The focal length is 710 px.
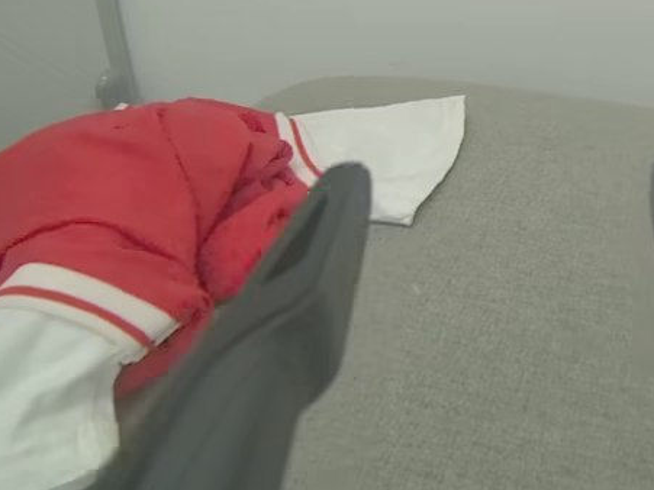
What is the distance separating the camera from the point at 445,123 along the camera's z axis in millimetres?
443

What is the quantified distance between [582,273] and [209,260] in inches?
6.57

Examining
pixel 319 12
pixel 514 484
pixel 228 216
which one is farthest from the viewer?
pixel 319 12

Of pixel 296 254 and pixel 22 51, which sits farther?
pixel 22 51

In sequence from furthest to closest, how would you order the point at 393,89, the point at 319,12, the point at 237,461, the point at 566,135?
the point at 319,12
the point at 393,89
the point at 566,135
the point at 237,461

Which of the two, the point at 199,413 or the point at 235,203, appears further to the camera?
the point at 235,203

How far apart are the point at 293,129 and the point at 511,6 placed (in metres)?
0.310

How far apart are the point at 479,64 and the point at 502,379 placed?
0.484 metres

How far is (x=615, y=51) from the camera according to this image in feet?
2.019

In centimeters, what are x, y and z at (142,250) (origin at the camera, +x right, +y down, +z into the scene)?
(-7.0, 0.0, 31.6)

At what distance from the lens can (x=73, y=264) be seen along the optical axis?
298 mm

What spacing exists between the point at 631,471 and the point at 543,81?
50.3 centimetres

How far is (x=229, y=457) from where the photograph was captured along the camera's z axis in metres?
0.074

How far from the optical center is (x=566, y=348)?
28.3 cm

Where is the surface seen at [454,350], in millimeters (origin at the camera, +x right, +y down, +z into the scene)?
(51, 43, 295)

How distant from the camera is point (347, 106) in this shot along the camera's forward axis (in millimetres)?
518

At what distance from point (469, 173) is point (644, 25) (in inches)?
12.54

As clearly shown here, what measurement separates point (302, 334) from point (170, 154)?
269 mm

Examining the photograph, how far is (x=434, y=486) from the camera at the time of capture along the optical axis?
251 millimetres

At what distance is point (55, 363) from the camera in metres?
0.285

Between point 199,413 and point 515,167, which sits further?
point 515,167

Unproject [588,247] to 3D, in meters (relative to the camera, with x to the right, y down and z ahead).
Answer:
(0.123, 0.003, 0.332)

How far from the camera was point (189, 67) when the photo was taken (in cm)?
87.6
